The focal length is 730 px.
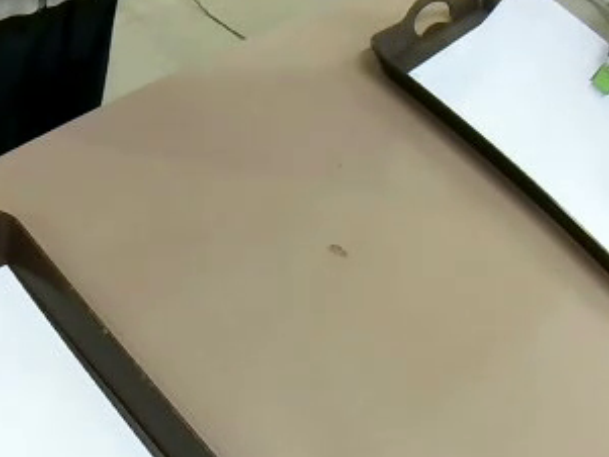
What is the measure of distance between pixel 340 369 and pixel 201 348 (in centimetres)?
10.8

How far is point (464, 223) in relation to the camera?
2.230 feet

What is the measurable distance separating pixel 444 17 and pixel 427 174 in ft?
0.93

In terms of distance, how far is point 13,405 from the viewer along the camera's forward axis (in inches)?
17.67

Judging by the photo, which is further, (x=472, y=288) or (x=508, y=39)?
(x=508, y=39)

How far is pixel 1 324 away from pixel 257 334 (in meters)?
0.19

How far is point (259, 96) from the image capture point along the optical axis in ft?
2.31

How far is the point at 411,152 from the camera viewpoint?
0.72 m

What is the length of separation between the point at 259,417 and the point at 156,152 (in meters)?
0.25

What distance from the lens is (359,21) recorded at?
2.718 feet

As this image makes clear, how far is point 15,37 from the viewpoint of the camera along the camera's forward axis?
0.69m

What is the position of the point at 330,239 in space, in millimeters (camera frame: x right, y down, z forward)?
(23, 9, 621)

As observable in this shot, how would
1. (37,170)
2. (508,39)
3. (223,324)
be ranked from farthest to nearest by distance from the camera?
1. (508,39)
2. (37,170)
3. (223,324)

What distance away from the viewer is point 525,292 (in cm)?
65.0

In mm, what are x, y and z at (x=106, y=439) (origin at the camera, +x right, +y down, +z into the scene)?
(-129, 139, 454)

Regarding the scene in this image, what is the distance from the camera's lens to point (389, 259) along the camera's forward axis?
0.62m

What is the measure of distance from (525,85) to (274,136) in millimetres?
346

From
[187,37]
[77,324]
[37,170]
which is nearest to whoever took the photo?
[77,324]

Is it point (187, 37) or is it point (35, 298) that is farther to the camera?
point (187, 37)

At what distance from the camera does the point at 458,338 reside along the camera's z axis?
0.60 m

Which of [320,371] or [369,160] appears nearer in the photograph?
[320,371]

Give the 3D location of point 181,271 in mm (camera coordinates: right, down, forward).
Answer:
(-95, 33, 559)

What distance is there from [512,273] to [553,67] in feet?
1.01
